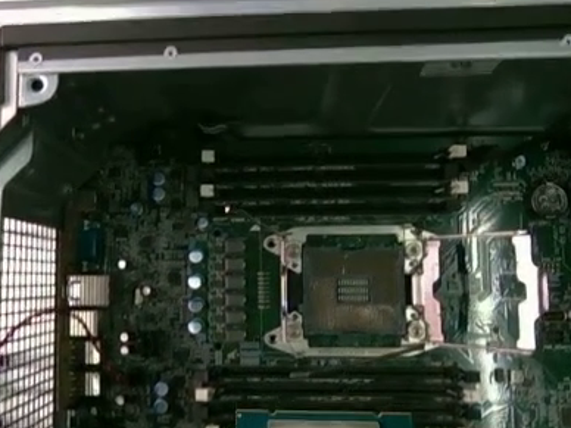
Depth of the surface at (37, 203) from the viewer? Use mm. 264
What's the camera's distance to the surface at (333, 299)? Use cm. 34.1
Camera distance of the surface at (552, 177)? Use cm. 35.2
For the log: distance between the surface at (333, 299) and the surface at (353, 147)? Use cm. 9.0
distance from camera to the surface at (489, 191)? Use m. 0.349
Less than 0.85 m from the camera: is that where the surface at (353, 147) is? yes
